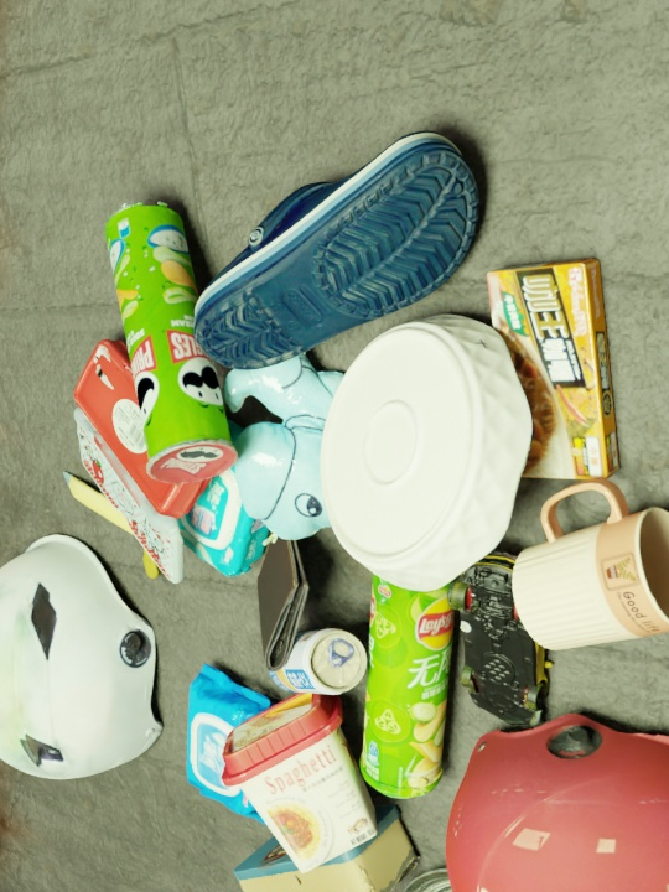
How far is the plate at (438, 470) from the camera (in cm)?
83.5
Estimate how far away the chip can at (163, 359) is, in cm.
93.4
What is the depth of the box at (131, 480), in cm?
103.0
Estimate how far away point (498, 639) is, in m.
0.867
